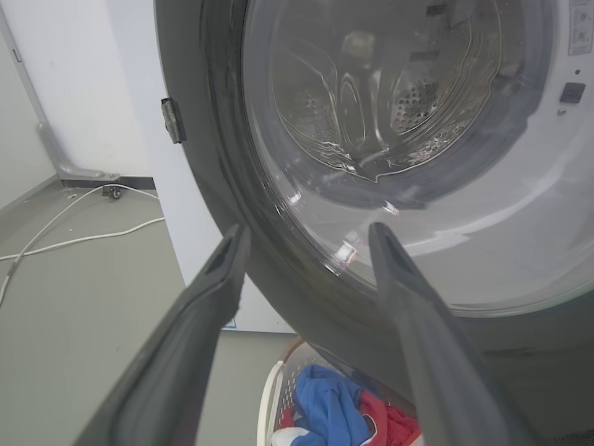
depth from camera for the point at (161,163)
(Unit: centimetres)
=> around 40.1 cm
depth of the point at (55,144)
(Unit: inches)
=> around 41.9 in
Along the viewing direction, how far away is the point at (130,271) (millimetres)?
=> around 807 mm
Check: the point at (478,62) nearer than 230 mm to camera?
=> no
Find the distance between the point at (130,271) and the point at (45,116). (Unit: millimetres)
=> around 664 mm
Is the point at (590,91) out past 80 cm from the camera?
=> no
